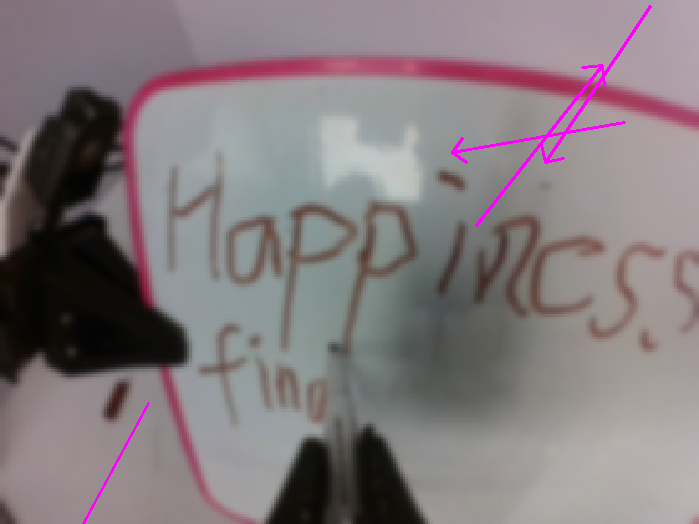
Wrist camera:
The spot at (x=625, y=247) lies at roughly 10.1 cm from the camera.
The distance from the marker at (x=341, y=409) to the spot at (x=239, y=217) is 7.8 cm.
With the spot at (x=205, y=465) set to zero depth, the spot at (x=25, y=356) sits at -6.5 cm.
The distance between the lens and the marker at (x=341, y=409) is 9.8 cm.
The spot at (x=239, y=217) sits 13.6 cm from the camera.
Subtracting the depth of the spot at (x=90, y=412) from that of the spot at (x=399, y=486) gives -24.8 cm.
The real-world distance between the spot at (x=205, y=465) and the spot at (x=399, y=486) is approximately 19.1 cm.
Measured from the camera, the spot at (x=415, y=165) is 11.3 cm away.
